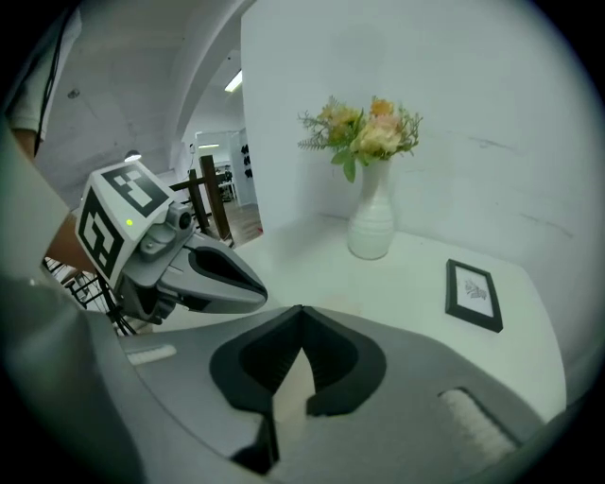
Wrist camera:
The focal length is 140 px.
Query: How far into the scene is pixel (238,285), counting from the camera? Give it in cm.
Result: 13.1 cm, roughly.
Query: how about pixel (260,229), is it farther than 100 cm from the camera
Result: yep
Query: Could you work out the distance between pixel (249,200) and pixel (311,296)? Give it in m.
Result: Somewhere around 4.940 m.
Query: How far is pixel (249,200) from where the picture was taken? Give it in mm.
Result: 4604 mm.
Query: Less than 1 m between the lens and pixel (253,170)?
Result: yep
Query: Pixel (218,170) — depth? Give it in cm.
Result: Around 395.5 cm.
